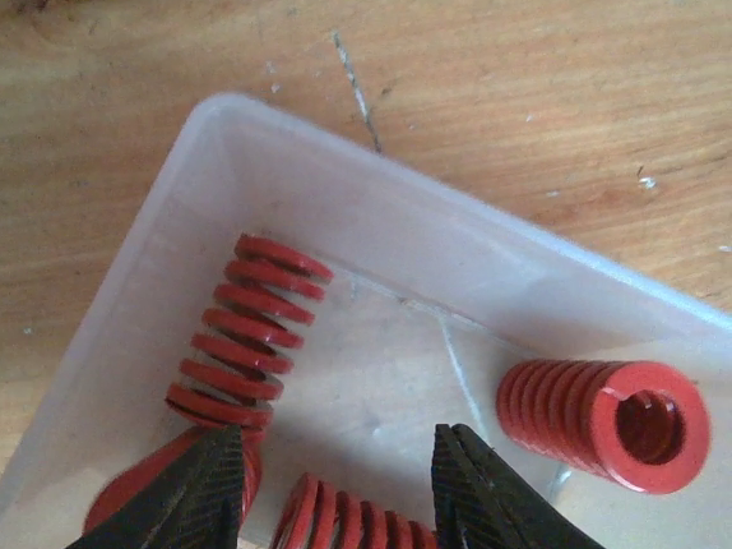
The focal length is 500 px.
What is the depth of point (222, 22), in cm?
17.5
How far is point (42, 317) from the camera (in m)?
0.16
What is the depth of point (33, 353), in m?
0.15
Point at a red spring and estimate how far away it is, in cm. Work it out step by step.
Pixel: (628, 423)
Endpoints: (508, 373), (708, 449)
Size in the image = sqrt((708 - 508)**2 + (449 - 373)**2) = 214 px
Real size ~ 5.6 cm
Depth = focal length * real size / size in the image = 500 * 5.6 / 214 = 13.1 cm
